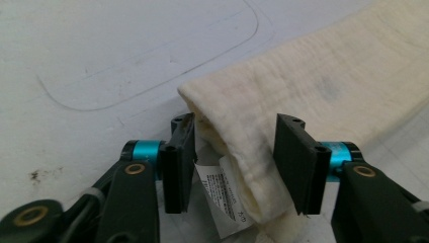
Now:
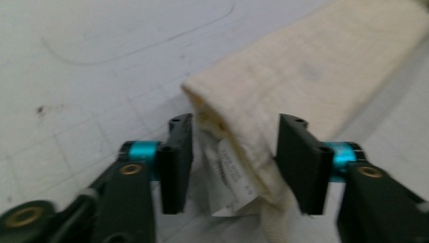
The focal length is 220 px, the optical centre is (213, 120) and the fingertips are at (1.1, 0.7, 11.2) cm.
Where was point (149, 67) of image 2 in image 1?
[160, 112]
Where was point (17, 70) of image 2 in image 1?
[8, 121]
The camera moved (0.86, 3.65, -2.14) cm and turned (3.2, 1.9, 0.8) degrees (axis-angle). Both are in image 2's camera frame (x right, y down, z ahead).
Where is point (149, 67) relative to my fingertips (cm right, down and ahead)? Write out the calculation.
Same point in image 1: (160, 112)
Lens distortion: small
With the camera's turn undone = (160, 112) rotated by (-3.2, -1.9, -0.8) degrees = (152, 125)
Disparity in y = 125 − 67 = 58 px
Pixels from centre = 125 − 120 = 5 px
Depth = (focal length × move down − pixels from centre × move ahead) ÷ disparity = (220 × 3.65 − 5 × (-2.14)) ÷ 58 = (803 − (-10.7)) ÷ 58 = 813.7 ÷ 58 = 14.0 cm
Right of the camera = (x − centre x) × depth ÷ focal length = (149 − 213) × 14.0 ÷ 220 = -4.1 cm
Down from the camera = (y − centre y) × depth ÷ focal length = (67 − 120) × 14.0 ÷ 220 = -3.4 cm
Offset = (right, down, depth) − fingertips = (-4.1, -3.4, 14.0) − (1.1, 0.7, 11.2) = (-5.2, -4.1, 2.8) cm
Would the fingertips close on that exact spot? no
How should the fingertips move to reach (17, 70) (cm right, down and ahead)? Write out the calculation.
Same point in image 1: (8, 121)
Lens distortion: small
With the camera's turn undone = (8, 121) rotated by (-3.2, -1.9, -0.8) degrees = (-6, 137)
Disparity in y = 137 − 70 = 67 px
Pixels from centre = 137 − 120 = 17 px
Depth = (focal length × move down − pixels from centre × move ahead) ÷ disparity = (220 × 3.65 − 17 × (-2.14)) ÷ 67 = (803 − (-36.38)) ÷ 67 = 839.38 ÷ 67 = 12.5 cm
Right of the camera ≈ -11.3 cm
Down from the camera ≈ -2.9 cm
Offset = (right, down, depth) − fingertips = (-11.3, -2.9, 12.5) − (1.1, 0.7, 11.2) = (-12.4, -3.6, 1.3) cm
Would the fingertips close on that exact spot? no
